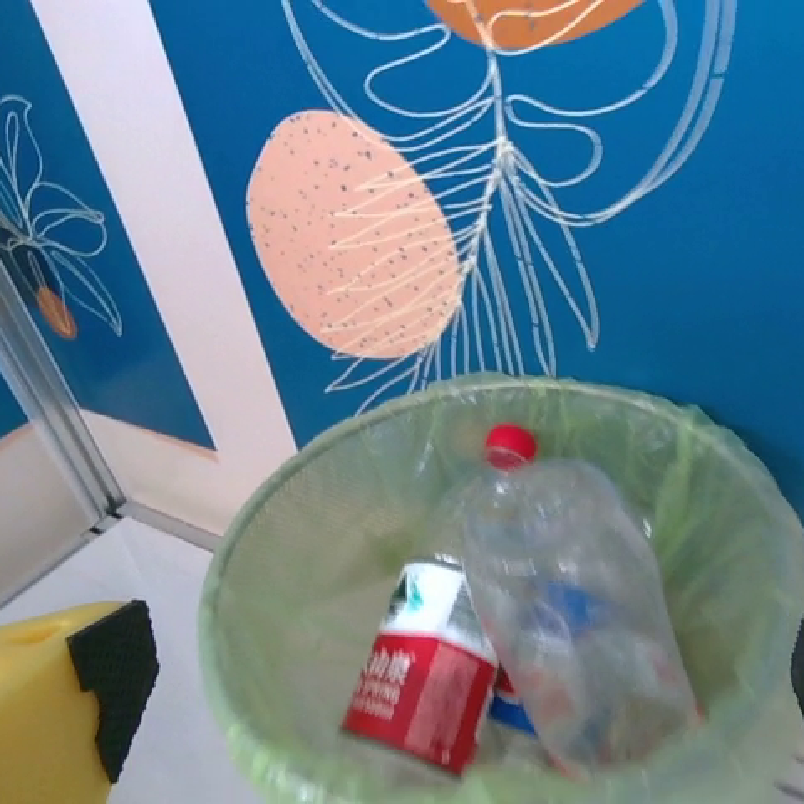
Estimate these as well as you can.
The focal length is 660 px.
Prompt: Please tell me if, in the camera image, the end effector must shift up or down to be aimed at the red-and-white label at 421,699. Format: JSON
Response: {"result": "down"}

Prompt: how far r the fingers from the bin at 302,577
Use centimetres. Format: JSON
Response: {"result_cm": 30.1}

Prompt: Along the gripper's pointing direction, would the red-and-white label at 421,699 lie beyond a 30 cm advance? Format: JSON
Response: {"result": false}

